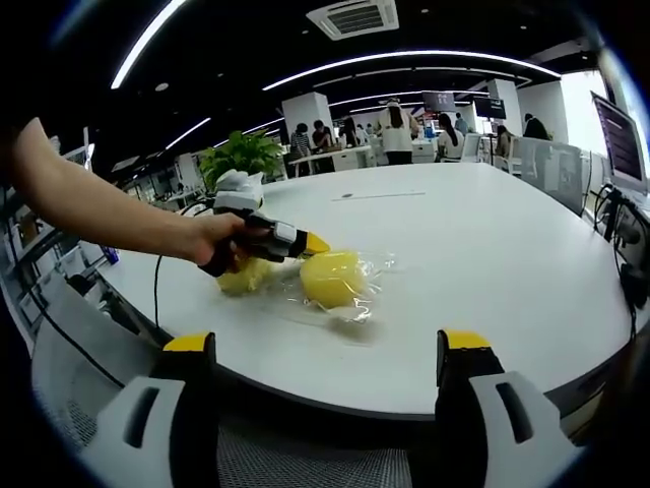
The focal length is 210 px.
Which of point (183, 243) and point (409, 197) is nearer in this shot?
point (183, 243)

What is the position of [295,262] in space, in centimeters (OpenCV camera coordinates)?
(-5.6, 4.0, 37.3)

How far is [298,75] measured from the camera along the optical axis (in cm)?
328.9

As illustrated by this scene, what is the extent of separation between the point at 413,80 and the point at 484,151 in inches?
144.16

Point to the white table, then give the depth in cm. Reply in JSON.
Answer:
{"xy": [486, 254], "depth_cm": 26.3}

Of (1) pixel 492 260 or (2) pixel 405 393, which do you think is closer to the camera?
(2) pixel 405 393

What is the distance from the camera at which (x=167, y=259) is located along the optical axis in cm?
54.5

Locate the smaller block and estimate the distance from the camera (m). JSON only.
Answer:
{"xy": [244, 276], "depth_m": 0.309}

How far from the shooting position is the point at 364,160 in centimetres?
331.4

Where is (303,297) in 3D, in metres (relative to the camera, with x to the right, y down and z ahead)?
(-0.032, 0.077, 0.282)

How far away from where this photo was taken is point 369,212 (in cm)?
51.5

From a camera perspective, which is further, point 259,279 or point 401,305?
point 259,279

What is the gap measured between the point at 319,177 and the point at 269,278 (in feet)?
3.04

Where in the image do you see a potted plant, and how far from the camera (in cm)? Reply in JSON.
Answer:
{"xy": [244, 153], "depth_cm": 76.3}

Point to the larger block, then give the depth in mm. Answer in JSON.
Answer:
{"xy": [335, 276], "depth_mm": 250}

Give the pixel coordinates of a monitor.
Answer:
[620, 122]

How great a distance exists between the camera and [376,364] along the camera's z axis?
0.17 m

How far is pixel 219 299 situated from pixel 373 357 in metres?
0.26

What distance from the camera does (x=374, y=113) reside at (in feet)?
18.59

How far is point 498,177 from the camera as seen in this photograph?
616mm

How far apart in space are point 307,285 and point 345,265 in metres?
0.05

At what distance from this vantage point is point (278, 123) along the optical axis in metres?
5.57
